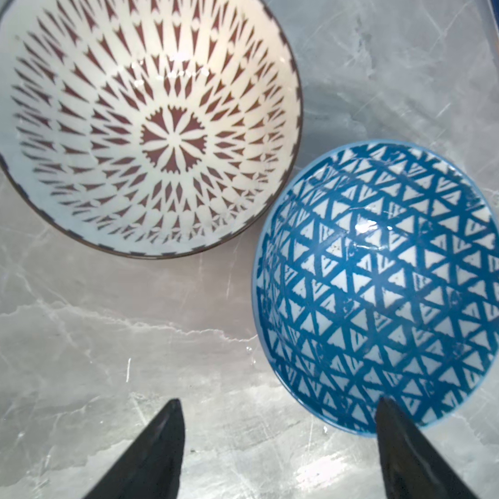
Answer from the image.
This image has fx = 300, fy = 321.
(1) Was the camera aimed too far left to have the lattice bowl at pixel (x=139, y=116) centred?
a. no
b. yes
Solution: a.
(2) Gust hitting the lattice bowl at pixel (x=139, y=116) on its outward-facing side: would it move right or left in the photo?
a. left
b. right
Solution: b.
